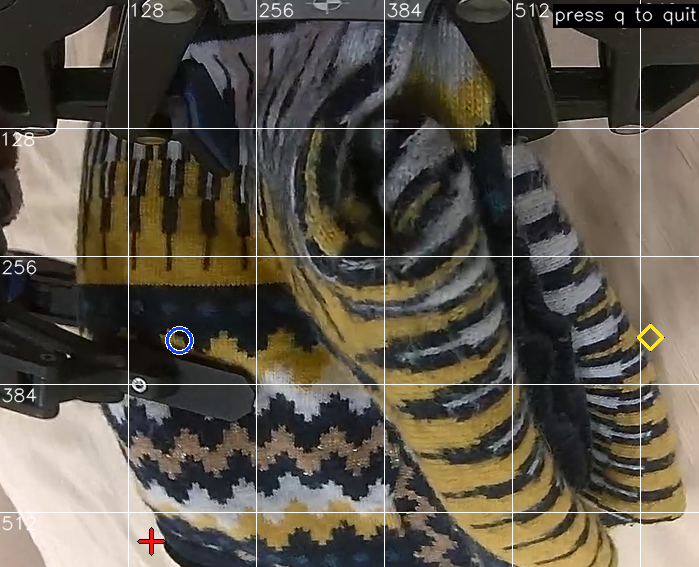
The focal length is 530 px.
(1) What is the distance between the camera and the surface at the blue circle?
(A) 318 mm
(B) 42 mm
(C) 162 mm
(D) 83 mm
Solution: C
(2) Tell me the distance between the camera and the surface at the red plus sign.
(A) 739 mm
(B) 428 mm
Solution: B
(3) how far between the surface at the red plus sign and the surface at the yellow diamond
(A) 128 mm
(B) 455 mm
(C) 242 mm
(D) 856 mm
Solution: B
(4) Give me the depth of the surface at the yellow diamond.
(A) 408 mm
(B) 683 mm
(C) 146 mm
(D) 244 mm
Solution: C
